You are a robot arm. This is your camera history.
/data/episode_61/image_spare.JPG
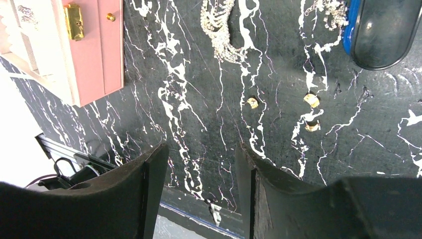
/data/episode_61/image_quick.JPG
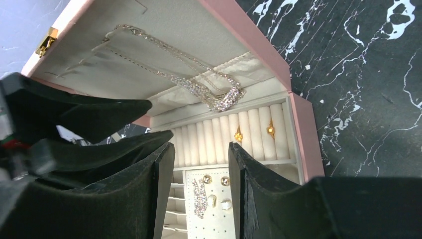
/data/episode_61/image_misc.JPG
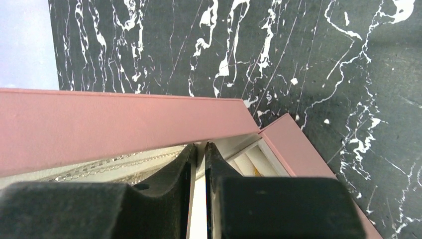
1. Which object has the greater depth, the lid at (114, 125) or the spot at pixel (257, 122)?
the spot at pixel (257, 122)
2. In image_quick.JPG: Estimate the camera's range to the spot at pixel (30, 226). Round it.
3 cm
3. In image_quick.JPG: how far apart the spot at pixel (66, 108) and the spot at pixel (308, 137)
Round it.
23 cm
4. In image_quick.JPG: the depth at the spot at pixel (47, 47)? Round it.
15 cm
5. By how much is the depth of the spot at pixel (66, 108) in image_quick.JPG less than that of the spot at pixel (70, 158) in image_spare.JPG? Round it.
49 cm
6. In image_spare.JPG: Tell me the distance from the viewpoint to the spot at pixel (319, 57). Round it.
19 cm
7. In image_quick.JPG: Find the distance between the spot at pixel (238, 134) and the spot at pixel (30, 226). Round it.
23 cm
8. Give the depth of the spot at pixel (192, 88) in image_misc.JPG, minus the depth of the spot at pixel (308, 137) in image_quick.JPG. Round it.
6 cm
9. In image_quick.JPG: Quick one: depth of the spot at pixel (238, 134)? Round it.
25 cm
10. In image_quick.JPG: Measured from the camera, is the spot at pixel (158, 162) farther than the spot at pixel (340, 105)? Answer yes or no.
no
